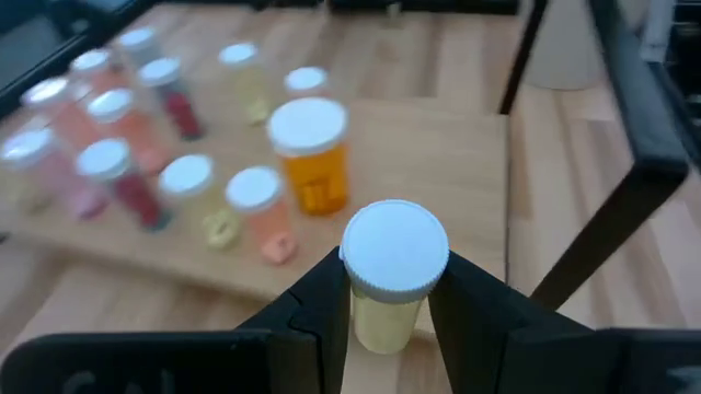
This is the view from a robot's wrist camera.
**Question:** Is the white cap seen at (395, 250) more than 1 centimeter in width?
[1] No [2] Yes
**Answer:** 2

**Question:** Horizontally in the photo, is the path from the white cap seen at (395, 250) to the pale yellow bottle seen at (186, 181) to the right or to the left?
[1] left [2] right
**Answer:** 1

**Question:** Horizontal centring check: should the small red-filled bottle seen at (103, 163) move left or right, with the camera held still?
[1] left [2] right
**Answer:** 2

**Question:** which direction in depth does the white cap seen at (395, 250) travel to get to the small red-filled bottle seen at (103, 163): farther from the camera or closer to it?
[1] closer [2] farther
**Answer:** 2

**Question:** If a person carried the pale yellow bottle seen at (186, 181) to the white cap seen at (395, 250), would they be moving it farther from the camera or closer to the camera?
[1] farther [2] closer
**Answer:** 2

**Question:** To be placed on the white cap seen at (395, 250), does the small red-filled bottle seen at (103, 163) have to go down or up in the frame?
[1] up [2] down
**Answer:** 2

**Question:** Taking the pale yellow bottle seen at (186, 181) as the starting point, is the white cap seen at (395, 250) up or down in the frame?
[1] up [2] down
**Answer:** 2

